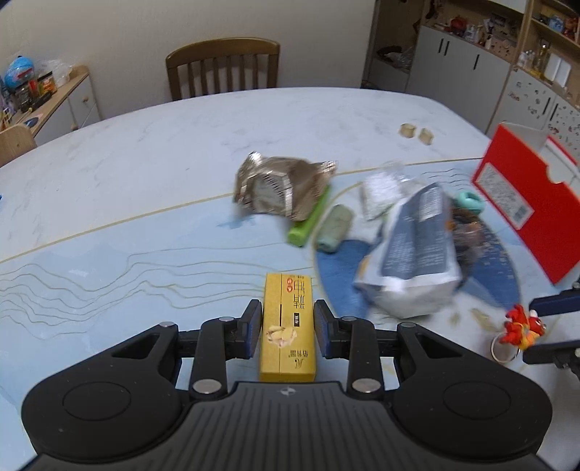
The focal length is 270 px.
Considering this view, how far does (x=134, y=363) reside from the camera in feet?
0.204

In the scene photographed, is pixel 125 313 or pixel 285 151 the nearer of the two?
pixel 125 313

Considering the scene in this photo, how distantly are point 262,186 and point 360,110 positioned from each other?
0.335 metres

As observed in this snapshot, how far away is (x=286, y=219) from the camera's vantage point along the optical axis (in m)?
0.263

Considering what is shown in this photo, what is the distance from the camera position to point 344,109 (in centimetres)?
44.8

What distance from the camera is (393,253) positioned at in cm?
20.4

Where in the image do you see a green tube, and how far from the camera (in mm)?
(308, 225), 238 mm

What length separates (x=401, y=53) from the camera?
7.174 ft

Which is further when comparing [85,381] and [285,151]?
[285,151]

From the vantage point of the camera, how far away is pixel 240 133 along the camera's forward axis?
364 millimetres

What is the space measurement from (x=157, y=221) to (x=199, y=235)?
0.170ft

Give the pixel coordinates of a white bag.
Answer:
(410,261)

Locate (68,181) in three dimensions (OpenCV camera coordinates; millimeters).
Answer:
(-315, -87, 289)

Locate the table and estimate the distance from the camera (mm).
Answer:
[145,174], 298 mm

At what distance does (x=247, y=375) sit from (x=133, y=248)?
0.158 m

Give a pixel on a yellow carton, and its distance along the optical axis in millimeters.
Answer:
[288,326], 133 millimeters

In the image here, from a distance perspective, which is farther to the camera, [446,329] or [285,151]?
[285,151]

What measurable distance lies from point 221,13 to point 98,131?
2.626 ft

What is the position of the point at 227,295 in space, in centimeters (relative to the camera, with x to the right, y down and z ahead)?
(-4.7, 4.2, 20.7)

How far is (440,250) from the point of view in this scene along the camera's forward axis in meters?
0.170

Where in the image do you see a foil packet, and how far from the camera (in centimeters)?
(283,188), 23.1 centimeters

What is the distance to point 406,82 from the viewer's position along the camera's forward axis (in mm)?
2206
